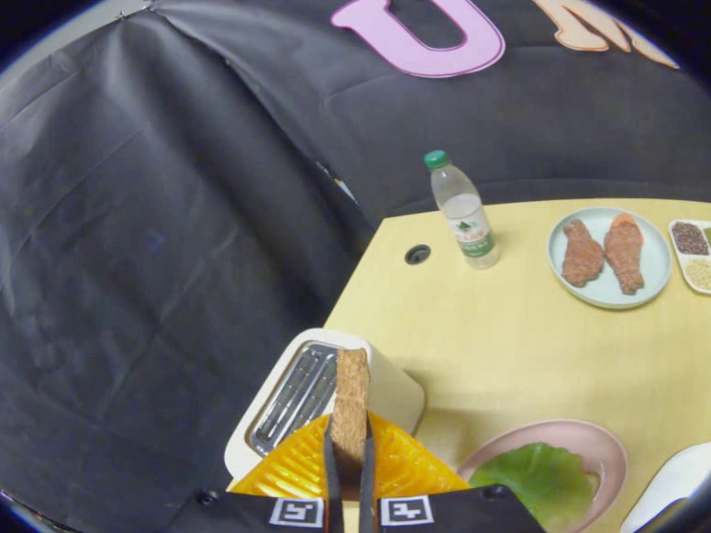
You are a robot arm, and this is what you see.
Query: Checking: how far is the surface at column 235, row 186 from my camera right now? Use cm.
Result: 64.1 centimeters.
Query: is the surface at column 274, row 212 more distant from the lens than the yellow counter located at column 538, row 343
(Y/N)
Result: Y
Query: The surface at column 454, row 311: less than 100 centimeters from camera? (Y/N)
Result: Y
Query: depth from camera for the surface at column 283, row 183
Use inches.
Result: 27.9 inches from the camera.
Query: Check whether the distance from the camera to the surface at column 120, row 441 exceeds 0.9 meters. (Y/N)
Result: N
